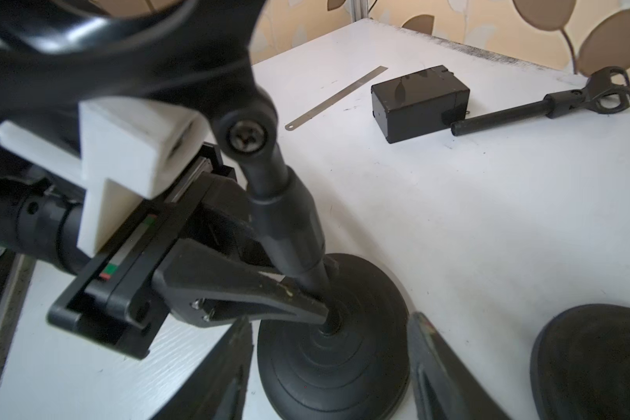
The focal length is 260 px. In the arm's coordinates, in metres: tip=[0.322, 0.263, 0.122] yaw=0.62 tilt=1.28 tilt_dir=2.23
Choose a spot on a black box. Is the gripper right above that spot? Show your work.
Black box: pixel (419, 102)
Going straight down, the gripper lands at: (351, 394)
Error right in the image ≈ 0.100 m
Error up in the image ≈ 0.250 m
Image right, in the arm's axes = (cos(yaw), sin(yaw)) = (cos(0.62), sin(0.62)) = (0.814, 0.581)
Image up, in the arm's axes = (-sin(yaw), cos(yaw)) = (-0.581, 0.814)
Move = error right × image right + error up × image up = 0.100 × (0.814, 0.581) + 0.250 × (-0.581, 0.814) = (-0.064, 0.262) m
Goal = tip + move = (0.322, 0.263) + (-0.064, 0.262) = (0.258, 0.525) m
Length of the move = √((-0.064)² + 0.262²) = 0.270 m
Lined up (within 0.02 m)? 0.270 ≥ 0.02, so no
